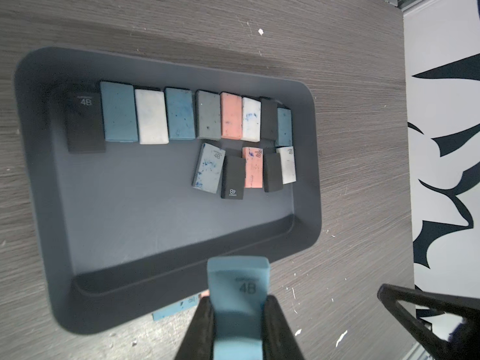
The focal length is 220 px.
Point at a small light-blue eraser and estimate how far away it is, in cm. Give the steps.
Position in the image: (180, 107)
Edges: (167, 114), (193, 112)
Size in pixels = sqrt((193 - 167)^2 + (114 - 112)^2) = 26 px
Real size: about 2.5 cm
Depth = focal length * real size / size in pixels = 220 * 2.5 / 26 = 21.2 cm
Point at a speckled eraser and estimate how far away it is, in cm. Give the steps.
Position in the image: (149, 99)
Edges: (137, 117), (165, 115)
Size in pixels = sqrt((165 - 137)^2 + (117 - 115)^2) = 28 px
Real size: about 2.4 cm
Depth = focal length * real size / size in pixels = 220 * 2.4 / 28 = 18.9 cm
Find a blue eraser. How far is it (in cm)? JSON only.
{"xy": [238, 276], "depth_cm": 8.0}
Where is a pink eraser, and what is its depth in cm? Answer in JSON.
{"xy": [251, 153], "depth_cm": 25.4}
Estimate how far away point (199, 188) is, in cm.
22.2
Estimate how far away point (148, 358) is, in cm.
21.2
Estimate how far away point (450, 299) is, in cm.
16.2
